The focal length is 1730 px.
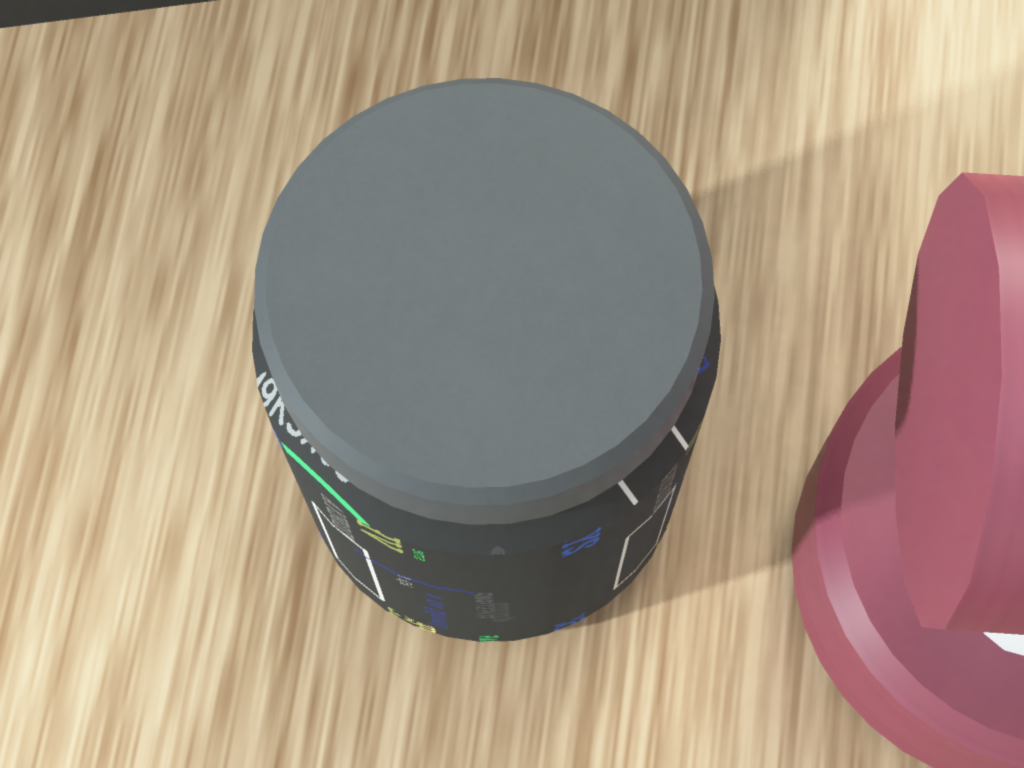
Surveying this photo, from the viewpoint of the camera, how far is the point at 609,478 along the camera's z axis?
0.248 metres

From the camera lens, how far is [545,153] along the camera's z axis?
10.11 inches

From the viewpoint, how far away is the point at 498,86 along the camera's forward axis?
0.261 m

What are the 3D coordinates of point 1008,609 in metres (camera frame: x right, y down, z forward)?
(0.065, 0.030, 0.228)

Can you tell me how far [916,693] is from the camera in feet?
0.965

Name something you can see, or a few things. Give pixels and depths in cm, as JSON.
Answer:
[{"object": "jar", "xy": [487, 352], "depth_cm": 24.7}]

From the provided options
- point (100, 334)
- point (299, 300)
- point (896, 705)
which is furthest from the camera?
point (100, 334)

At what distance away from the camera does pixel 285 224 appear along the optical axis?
25.3cm

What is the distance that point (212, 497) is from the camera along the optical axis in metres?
0.340

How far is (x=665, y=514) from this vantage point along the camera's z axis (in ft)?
0.983

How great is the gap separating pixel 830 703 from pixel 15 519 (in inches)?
6.37

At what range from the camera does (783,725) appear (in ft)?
1.069

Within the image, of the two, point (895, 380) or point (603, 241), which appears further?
point (895, 380)

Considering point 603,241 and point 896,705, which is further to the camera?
point 896,705

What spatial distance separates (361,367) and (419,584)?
5.4 centimetres

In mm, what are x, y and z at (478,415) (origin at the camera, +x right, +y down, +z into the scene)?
(-5, 4, 244)

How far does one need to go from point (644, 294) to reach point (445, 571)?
0.056m

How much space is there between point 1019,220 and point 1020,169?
14.6 centimetres
